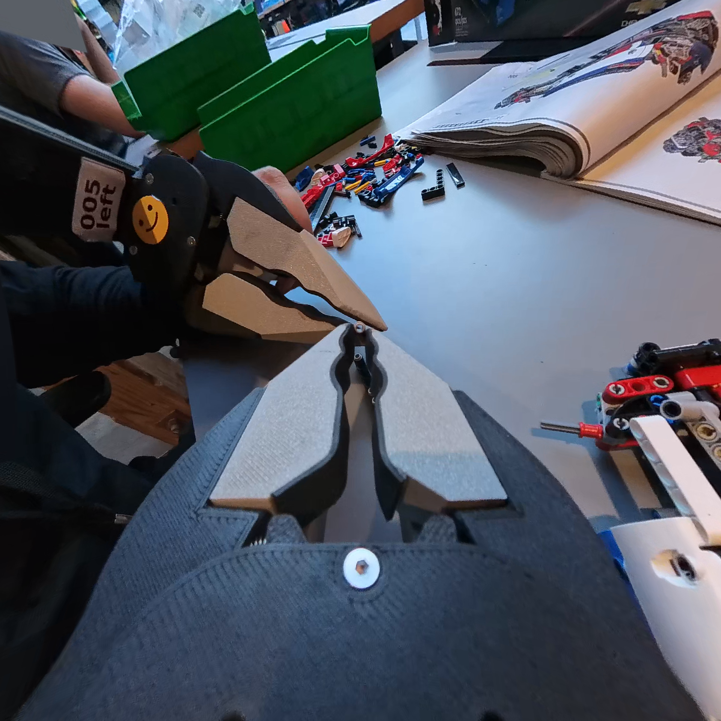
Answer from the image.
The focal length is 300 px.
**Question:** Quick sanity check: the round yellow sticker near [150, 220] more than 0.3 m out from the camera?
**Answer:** Nope.

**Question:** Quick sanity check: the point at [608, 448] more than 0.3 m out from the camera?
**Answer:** Nope.

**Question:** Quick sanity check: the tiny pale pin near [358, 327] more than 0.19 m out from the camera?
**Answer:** Nope.

